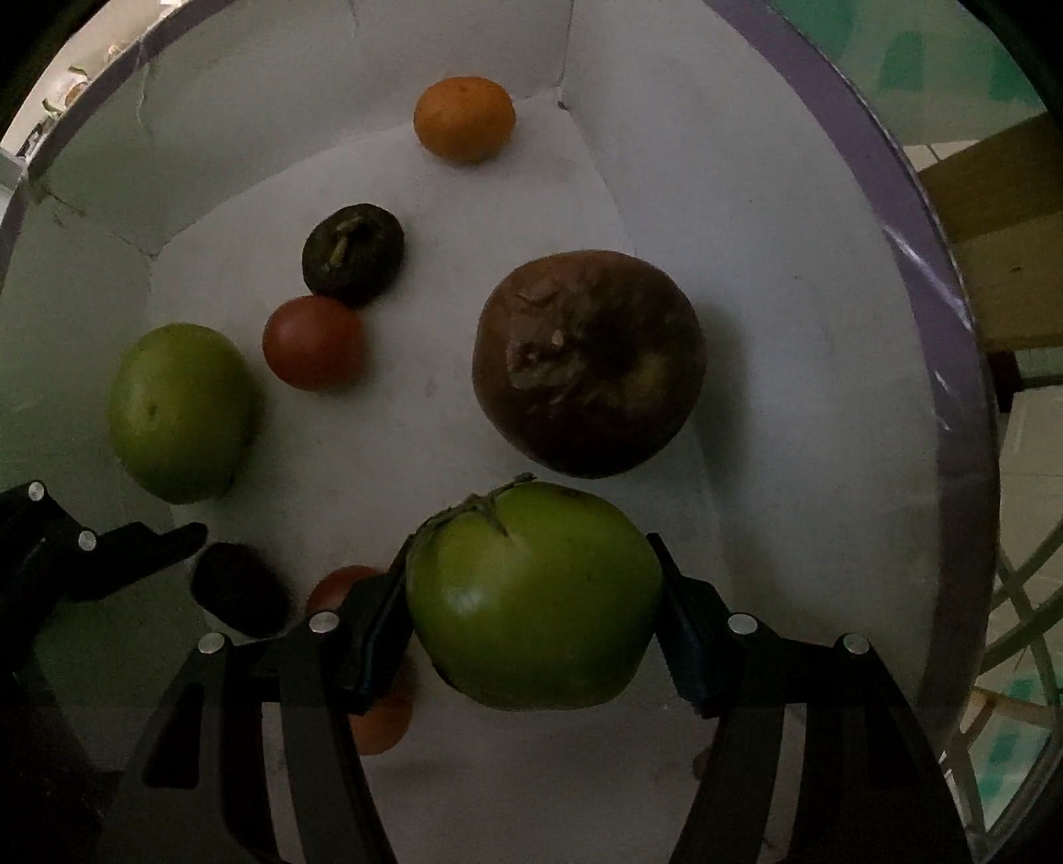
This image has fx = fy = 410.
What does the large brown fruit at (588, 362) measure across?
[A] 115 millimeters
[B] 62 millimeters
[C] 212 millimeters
B
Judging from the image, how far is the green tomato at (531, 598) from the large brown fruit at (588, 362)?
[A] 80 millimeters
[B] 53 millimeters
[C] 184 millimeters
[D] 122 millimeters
B
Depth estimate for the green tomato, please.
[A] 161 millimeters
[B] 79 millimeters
B
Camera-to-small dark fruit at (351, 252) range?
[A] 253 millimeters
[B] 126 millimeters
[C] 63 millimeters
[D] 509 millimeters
B
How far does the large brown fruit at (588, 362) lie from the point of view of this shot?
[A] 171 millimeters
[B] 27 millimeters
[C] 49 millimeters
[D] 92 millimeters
D
